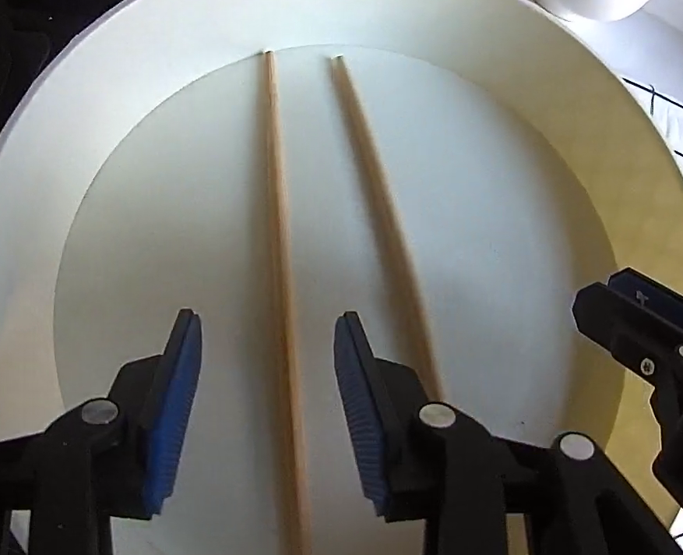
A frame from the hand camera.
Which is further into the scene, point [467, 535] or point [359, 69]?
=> Point [359, 69].
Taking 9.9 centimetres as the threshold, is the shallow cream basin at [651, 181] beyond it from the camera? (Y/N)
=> Y.
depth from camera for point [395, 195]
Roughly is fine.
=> Around 21 centimetres.
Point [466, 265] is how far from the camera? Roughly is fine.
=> Around 20 centimetres.
